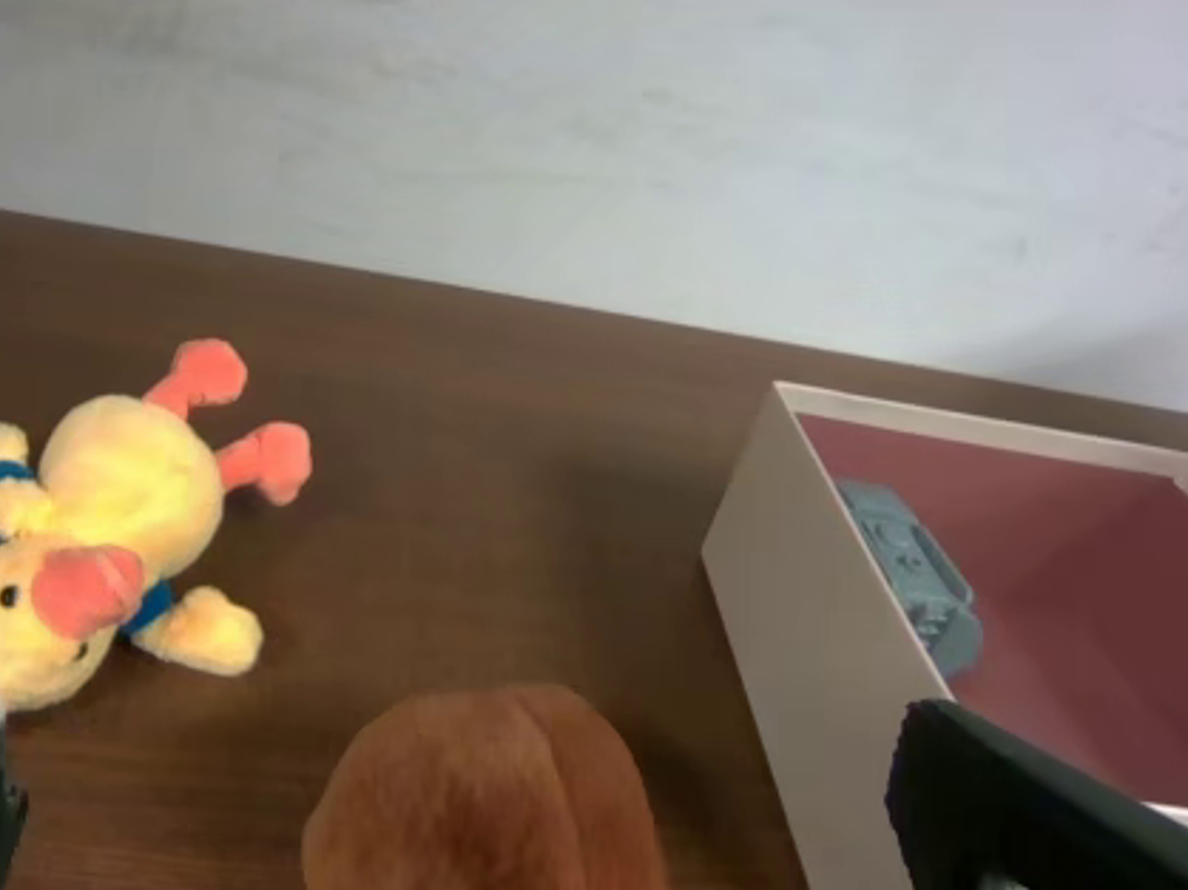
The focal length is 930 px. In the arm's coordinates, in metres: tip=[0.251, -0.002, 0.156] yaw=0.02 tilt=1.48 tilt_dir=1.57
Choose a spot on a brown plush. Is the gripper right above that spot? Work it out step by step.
Brown plush: at (481, 828)
Spot straight below the gripper: below the image
Gap right in the image ≈ 0.021 m
Gap up in the image ≈ 0.055 m
Image right, in the arm's axes = (cos(yaw), sin(yaw)) = (cos(0.02), sin(0.02)) = (1.000, 0.020)
Image up, in the arm's axes = (-sin(yaw), cos(yaw)) = (-0.020, 1.000)
Move = gap right · image right + gap up · image up = 0.021 · (1.000, 0.020) + 0.055 · (-0.020, 1.000) = (0.020, 0.055) m
Goal = tip + move = (0.251, -0.002) + (0.020, 0.055) = (0.271, 0.053) m
Length of the move = √(0.020² + 0.055²) = 0.059 m
Lined up (within 0.02 m)? 0.059 ≥ 0.02, so no
